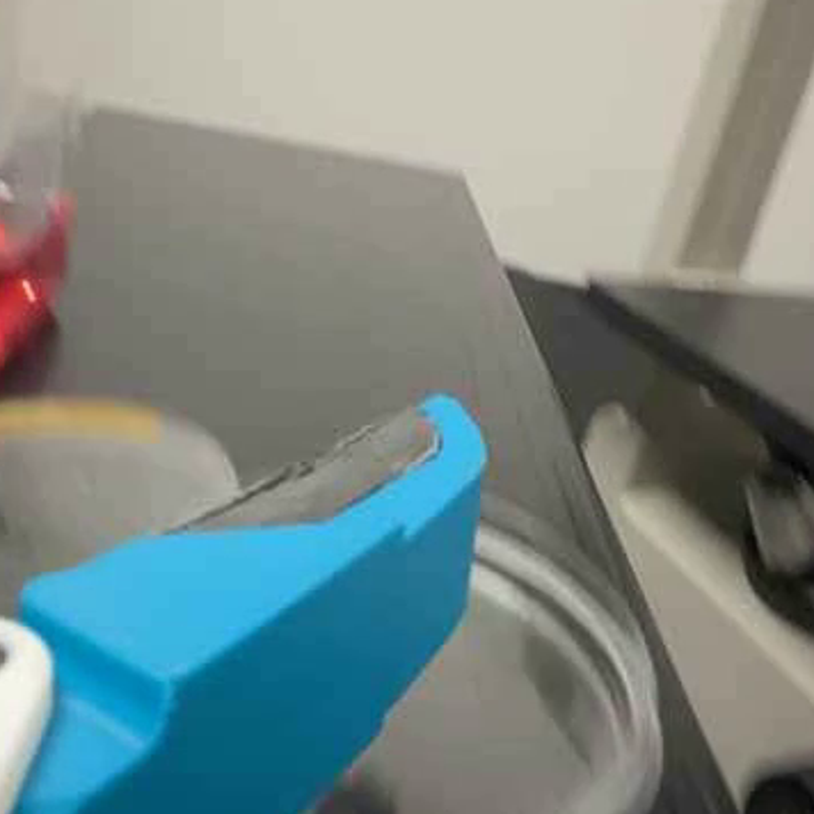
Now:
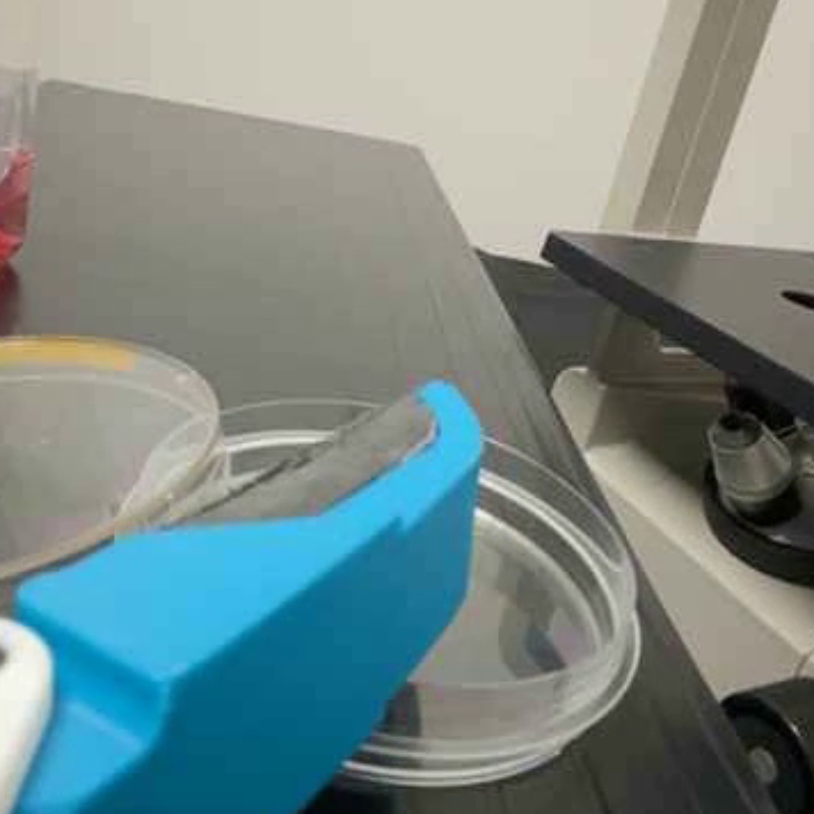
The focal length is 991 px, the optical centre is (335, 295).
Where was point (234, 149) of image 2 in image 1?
[274, 180]
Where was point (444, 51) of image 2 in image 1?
[489, 70]
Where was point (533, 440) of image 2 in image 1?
[564, 504]
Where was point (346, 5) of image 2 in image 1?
[391, 25]
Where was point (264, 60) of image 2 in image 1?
[308, 79]
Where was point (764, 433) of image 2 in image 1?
[805, 489]
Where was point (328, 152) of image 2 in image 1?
[368, 181]
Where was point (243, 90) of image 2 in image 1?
[287, 108]
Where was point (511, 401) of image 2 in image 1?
[542, 459]
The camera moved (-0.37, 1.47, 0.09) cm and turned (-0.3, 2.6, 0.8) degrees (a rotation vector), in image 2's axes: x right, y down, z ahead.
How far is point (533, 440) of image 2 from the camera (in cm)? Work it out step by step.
In image 1: (564, 504)
Lens distortion: small
With the camera's turn undone = (564, 504) rotated by (0.3, -2.6, -0.8) degrees = (520, 494)
Shift in y = 494 - 440 = 54 px
Pixels from centre = 494 - 295 = 199 px
Depth = (focal length * move down - pixels from centre * move ahead) / shift = (991 * 1.47 - 199 * 0.09) / 54 = (1456.77 - 17.91) / 54 = 1438.86 / 54 = 26.6 cm
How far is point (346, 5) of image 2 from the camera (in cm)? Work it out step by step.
In image 1: (391, 25)
Lens distortion: small
With the camera's turn undone = (391, 25) rotated by (0.3, -2.6, -0.8) degrees = (342, 19)
Shift in y = 19 - 5 = 14 px
Pixels from centre = 19 - 295 = -276 px
Depth = (focal length * move down - pixels from centre * move ahead) / shift = (991 * 1.47 - (-276) * 0.09) / 14 = (1456.77 - (-24.84)) / 14 = 1481.61 / 14 = 105.8 cm
